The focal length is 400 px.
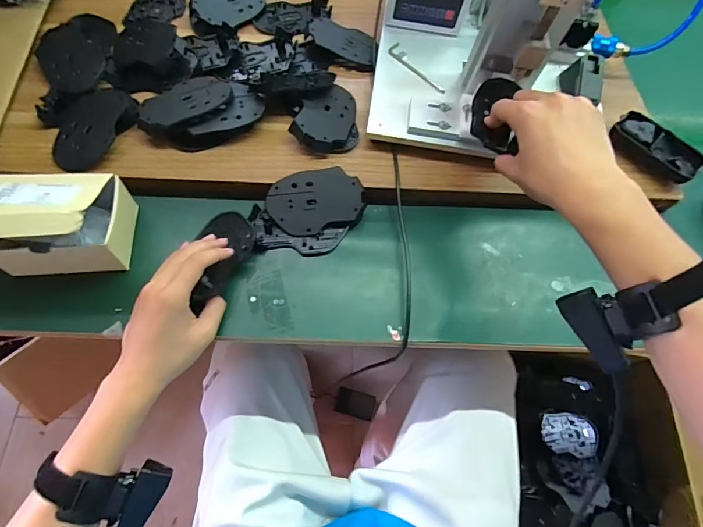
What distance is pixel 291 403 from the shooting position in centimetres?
55.6

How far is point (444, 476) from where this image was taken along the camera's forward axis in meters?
0.50

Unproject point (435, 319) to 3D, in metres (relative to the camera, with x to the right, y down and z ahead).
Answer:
(0.094, 0.065, 0.463)

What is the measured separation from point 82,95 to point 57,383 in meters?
0.75

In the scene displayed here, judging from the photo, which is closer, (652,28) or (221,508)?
(221,508)

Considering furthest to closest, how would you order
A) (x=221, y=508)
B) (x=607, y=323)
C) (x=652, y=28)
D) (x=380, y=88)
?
1. (x=652, y=28)
2. (x=380, y=88)
3. (x=221, y=508)
4. (x=607, y=323)

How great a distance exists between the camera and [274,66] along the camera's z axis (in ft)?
1.75

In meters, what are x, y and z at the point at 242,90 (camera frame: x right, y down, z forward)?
(-0.137, -0.216, 0.490)

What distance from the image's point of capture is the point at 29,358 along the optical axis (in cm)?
87.8

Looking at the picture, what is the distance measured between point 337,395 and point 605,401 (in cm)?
59.6

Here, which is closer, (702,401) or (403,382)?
(702,401)

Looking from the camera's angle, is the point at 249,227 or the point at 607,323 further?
the point at 249,227

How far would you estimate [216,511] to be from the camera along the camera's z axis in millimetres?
466

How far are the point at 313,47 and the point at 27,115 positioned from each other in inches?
14.92

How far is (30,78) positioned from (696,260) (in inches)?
28.37

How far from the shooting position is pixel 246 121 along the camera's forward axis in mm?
477

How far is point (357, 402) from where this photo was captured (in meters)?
1.07

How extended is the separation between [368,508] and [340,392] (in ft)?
1.83

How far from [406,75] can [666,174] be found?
34.7cm

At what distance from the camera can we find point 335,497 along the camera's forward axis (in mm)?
496

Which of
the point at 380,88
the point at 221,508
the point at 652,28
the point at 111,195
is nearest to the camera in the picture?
the point at 111,195

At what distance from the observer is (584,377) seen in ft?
2.85

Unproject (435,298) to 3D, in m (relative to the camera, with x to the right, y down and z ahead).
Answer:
(0.095, 0.041, 0.471)
